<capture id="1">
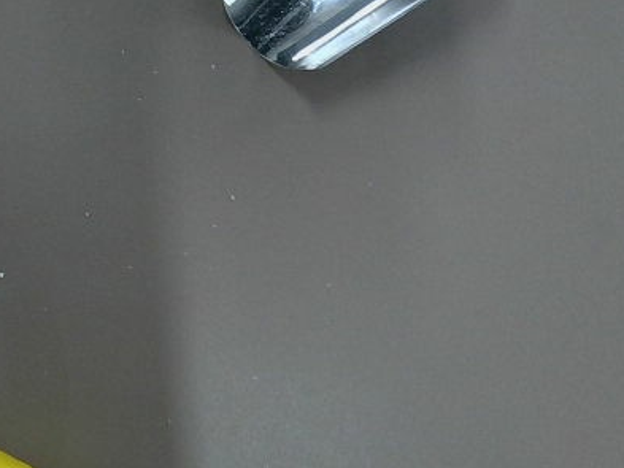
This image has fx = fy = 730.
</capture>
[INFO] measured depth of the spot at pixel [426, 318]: 14 inches
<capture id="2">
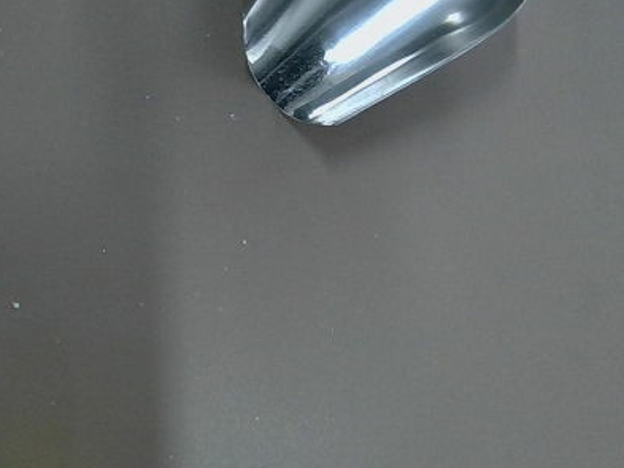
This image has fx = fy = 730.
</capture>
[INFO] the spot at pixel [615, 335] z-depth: 15 inches
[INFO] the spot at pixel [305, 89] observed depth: 14 inches
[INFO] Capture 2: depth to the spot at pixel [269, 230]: 14 inches
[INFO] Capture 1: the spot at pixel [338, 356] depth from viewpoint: 14 inches
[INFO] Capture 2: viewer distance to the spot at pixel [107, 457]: 14 inches
